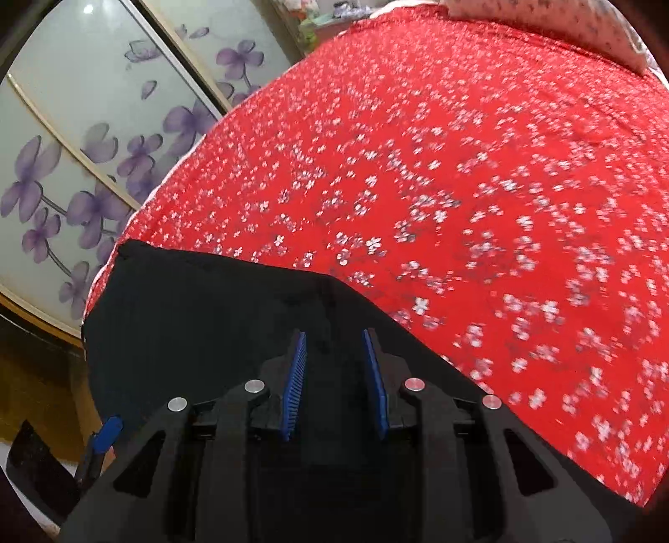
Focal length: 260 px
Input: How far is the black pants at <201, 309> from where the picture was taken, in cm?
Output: 18.1 centimetres.
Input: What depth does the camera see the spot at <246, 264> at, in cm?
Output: 19.9 centimetres.
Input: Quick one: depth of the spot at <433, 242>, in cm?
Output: 16.3 centimetres.
